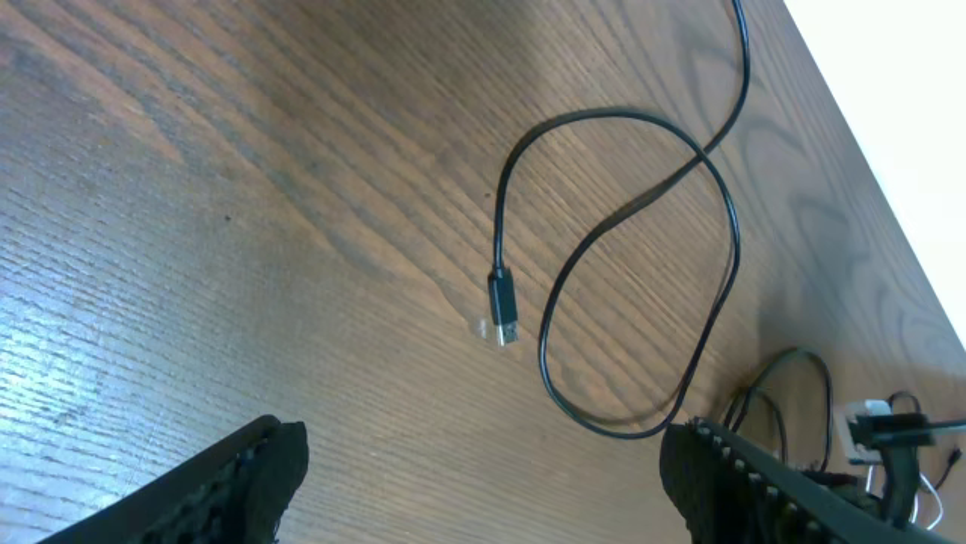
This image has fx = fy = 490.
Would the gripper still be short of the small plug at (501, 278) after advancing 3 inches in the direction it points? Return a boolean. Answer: True
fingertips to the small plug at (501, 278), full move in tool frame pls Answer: The gripper should go 0.4 inches to the right, 2.2 inches down and 7.3 inches forward.
